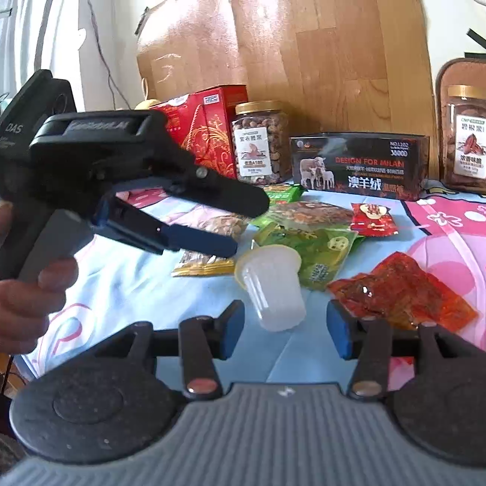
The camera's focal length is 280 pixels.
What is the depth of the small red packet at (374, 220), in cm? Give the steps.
True span ≈ 4.3 cm
Edge pixels: (351, 219), (394, 221)
Span in pixels = √((394 - 351)² + (221 - 219)²) = 43 px
Depth = focal length × true span / span in pixels = 280 × 4.3 / 43 = 28.0 cm
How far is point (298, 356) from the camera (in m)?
0.147
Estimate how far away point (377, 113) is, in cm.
48.3
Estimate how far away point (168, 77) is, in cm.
61.1
